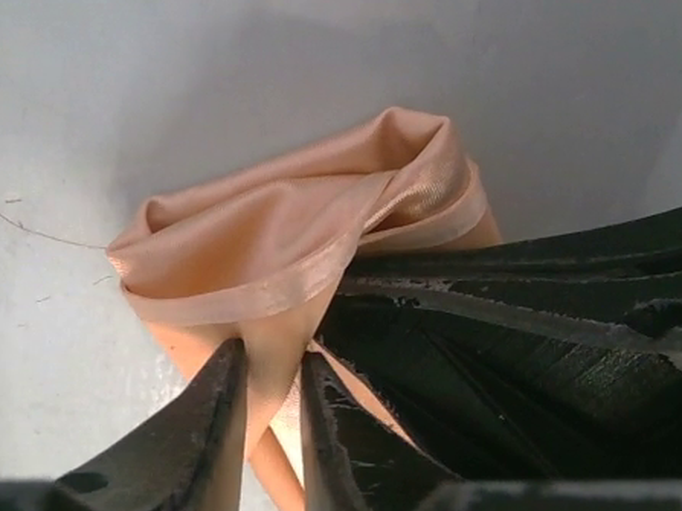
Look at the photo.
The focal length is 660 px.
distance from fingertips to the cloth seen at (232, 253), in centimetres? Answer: Approx. 2.8 centimetres
